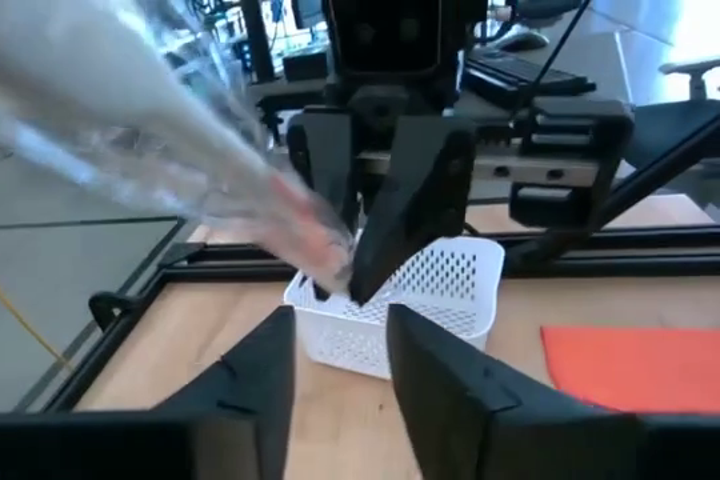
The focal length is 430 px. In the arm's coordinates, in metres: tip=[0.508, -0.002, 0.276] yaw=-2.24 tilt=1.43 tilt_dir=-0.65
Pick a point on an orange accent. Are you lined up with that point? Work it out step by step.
Orange accent: at (646, 371)
Where the gripper would land if it went straight down: below the image
Error right in the image ≈ 0.251 m
Error up in the image ≈ 0.189 m
Image right, in the arm's axes = (cos(yaw), sin(yaw)) = (cos(-2.24), sin(-2.24)) = (-0.620, -0.784)
Image up, in the arm's axes = (-sin(yaw), cos(yaw)) = (0.784, -0.620)
Move = error right × image right + error up × image up = 0.251 × (-0.620, -0.784) + 0.189 × (0.784, -0.620) = (-0.007, -0.314) m
Target = tip + move = (0.508, -0.002) + (-0.007, -0.314) = (0.501, -0.316) m
Length of the move = √((-0.007)² + (-0.314)²) = 0.314 m
Lined up (within 0.02 m)? 0.314 ≥ 0.02, so no
